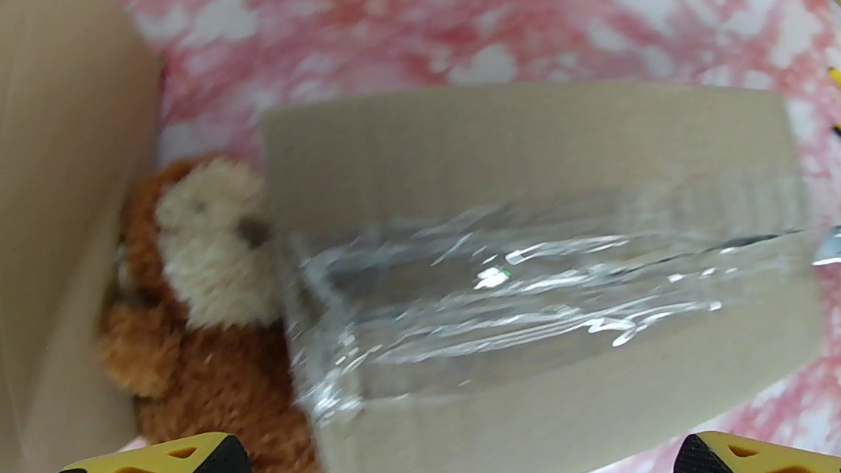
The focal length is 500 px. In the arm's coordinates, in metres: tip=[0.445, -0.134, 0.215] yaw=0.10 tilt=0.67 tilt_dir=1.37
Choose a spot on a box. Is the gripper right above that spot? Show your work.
Box: at (447, 393)
Going straight down, the gripper lands at: (395, 405)
Gap right in the image ≈ 0.015 m
Gap up in the image ≈ 0.003 m
Image right, in the arm's axes = (cos(yaw), sin(yaw)) = (cos(0.10), sin(0.10)) = (0.995, 0.100)
Image up, in the arm's axes = (-sin(yaw), cos(yaw)) = (-0.100, 0.995)
Move = gap right × image right + gap up × image up = 0.015 × (0.995, 0.100) + 0.003 × (-0.100, 0.995) = (0.015, 0.004) m
Target = tip + move = (0.445, -0.134) + (0.015, 0.004) = (0.460, -0.130) m
Distance to move = √(0.015² + 0.004²) = 0.016 m
Lined up (within 0.02 m)? 0.016 < 0.02, so yes
